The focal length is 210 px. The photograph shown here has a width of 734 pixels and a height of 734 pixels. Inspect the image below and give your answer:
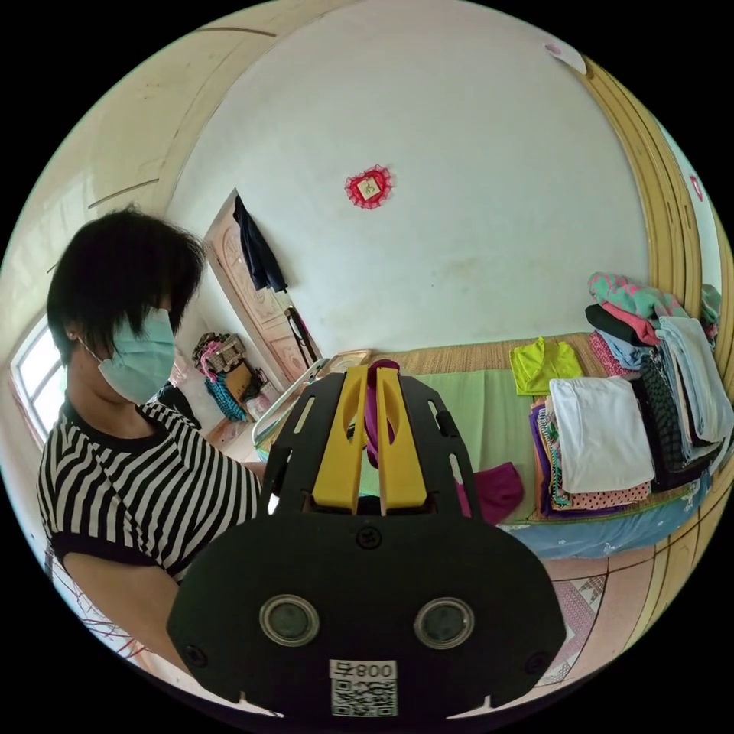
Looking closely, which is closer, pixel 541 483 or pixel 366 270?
pixel 541 483

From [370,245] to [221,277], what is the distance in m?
2.35

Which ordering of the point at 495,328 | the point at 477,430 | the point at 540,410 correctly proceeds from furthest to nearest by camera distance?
the point at 495,328 → the point at 477,430 → the point at 540,410

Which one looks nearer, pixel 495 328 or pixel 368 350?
pixel 495 328

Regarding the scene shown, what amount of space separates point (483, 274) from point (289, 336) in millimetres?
2303

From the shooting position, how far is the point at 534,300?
3.773 feet

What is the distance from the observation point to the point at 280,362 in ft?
10.49

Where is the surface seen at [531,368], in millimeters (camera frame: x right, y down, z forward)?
(986, -33, 1052)

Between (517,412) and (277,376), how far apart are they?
123.95 inches

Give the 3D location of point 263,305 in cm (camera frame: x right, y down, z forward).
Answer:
(-134.2, -89.7, 255.8)

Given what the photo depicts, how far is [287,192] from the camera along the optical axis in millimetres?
1398

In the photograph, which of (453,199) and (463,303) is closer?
(453,199)

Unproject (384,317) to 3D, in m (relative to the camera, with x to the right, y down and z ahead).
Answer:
(0.172, -0.484, 1.813)

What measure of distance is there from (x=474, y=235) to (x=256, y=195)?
6.578ft

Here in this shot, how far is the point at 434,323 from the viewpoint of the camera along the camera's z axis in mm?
1633

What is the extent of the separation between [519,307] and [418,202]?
1.00m

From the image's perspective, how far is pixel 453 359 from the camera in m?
1.51

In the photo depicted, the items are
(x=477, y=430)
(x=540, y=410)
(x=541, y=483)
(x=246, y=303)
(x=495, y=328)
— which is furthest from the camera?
(x=246, y=303)

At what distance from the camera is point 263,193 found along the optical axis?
1469 millimetres

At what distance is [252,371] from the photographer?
3.44 m

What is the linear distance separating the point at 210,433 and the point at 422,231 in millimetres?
4548

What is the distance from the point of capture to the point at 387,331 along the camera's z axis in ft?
6.17

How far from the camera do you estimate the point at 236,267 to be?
2.33 meters
